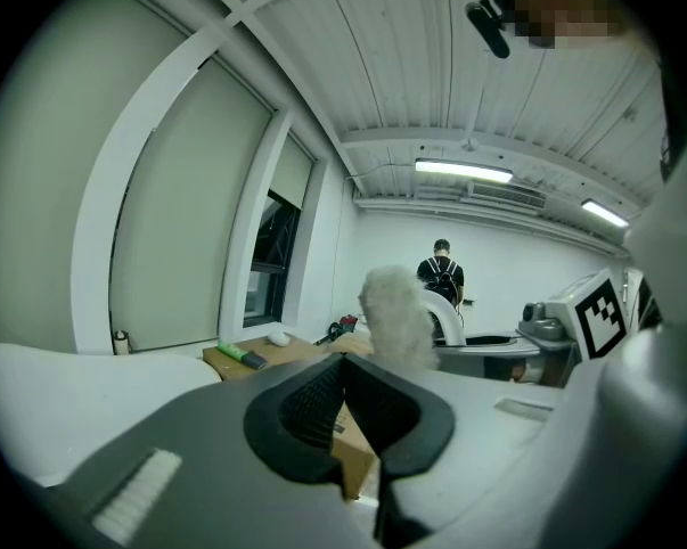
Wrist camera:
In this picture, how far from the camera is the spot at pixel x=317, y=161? I'd say 2.05 m.
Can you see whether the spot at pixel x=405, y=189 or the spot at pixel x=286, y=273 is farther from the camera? It's the spot at pixel x=405, y=189.
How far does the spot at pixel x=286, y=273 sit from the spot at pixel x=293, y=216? Around 0.72 m.
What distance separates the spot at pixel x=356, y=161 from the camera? It's about 2.32 m away.
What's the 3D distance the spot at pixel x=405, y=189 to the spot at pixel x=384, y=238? About 1.02 m apart.
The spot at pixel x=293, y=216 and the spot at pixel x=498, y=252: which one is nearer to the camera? The spot at pixel x=293, y=216 is nearer the lens.
